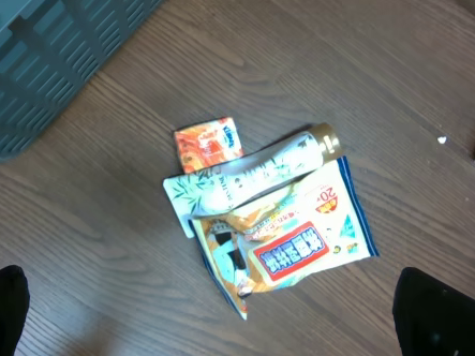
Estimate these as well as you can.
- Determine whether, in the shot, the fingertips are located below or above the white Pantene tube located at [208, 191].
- In the shot, the fingertips are below the white Pantene tube located at [208, 191].
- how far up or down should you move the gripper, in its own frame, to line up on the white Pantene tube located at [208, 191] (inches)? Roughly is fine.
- It's 5 inches down.
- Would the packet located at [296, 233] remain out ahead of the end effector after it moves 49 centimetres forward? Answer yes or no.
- no
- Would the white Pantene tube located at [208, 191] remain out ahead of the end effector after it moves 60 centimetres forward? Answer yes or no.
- no
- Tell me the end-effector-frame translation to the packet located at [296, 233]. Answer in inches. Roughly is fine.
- Go 4 inches to the right, 7 inches down and 11 inches forward.
